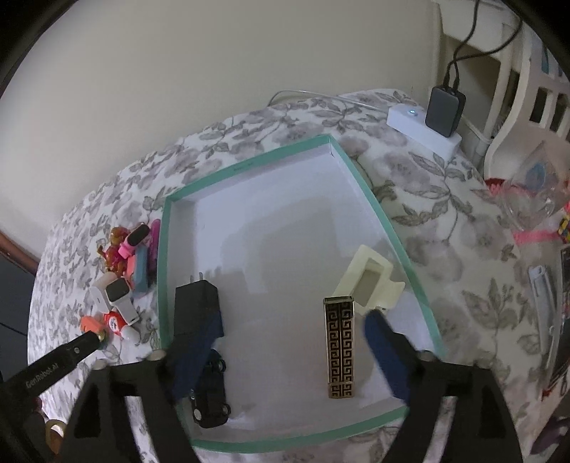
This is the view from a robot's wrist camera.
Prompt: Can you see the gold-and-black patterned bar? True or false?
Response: True.

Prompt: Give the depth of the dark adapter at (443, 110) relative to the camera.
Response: 182 mm.

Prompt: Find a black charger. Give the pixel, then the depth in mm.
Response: (196, 306), 180 mm

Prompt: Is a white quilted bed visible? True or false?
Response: False.

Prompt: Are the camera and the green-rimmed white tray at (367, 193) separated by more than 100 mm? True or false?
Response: True.

